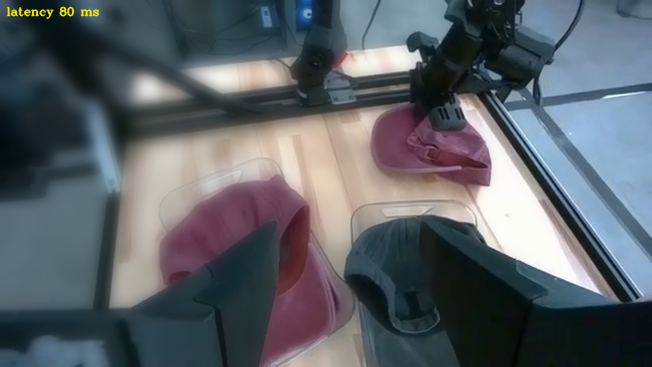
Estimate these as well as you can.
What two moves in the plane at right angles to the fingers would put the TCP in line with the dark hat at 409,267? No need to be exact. right 10 centimeters and down 21 centimeters
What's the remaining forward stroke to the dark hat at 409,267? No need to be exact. about 29 centimeters
